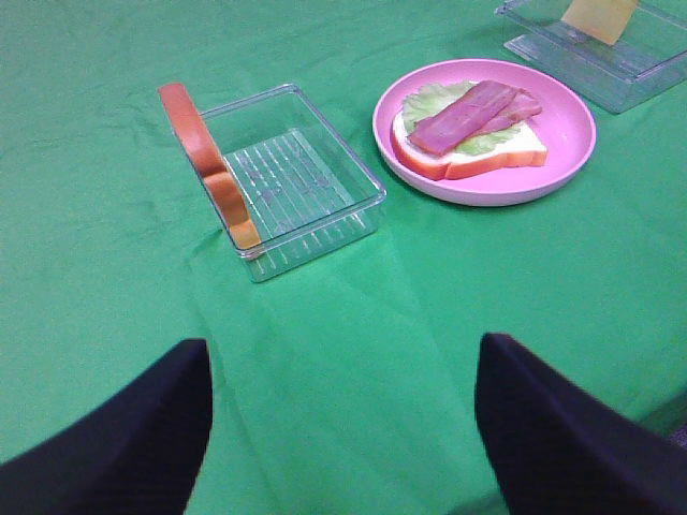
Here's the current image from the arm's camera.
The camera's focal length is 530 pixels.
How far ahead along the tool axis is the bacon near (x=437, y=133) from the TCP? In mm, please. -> 400 mm
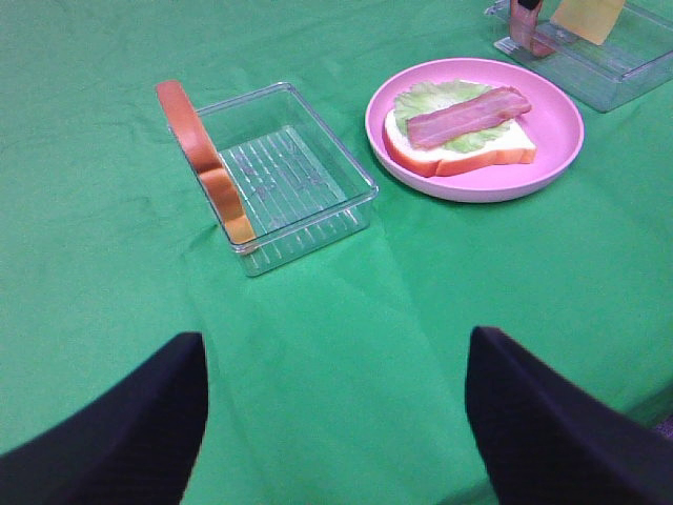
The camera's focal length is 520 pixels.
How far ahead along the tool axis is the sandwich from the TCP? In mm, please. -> 401 mm
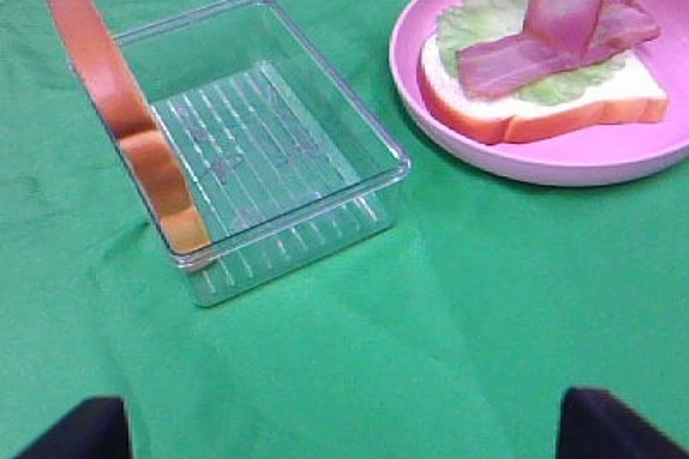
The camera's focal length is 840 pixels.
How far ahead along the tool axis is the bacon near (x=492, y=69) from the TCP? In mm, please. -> 400 mm
